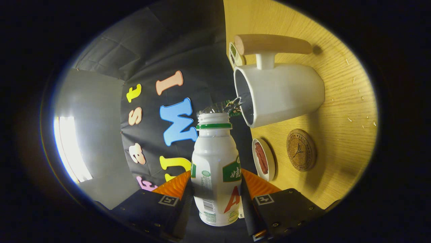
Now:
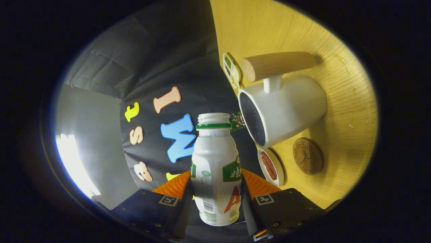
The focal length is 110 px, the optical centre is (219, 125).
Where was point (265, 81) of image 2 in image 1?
[257, 57]
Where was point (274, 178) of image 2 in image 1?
[265, 172]
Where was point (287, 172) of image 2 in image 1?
[278, 166]
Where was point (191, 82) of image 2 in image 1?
[195, 67]
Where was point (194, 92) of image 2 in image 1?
[197, 78]
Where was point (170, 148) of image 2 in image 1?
[167, 131]
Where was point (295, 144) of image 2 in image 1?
[290, 136]
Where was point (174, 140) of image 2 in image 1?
[172, 123]
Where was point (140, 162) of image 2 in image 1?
[136, 144]
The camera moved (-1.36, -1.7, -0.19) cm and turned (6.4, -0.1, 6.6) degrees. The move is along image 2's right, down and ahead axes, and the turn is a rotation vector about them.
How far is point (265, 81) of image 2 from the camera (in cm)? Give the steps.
Same point in image 1: (257, 57)
Lens distortion: too large to triangulate
Depth by eye ≈ 8.1 cm
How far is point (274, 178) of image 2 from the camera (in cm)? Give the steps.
Same point in image 1: (265, 172)
Lens distortion: too large to triangulate
Depth by eye ≈ 28.9 cm
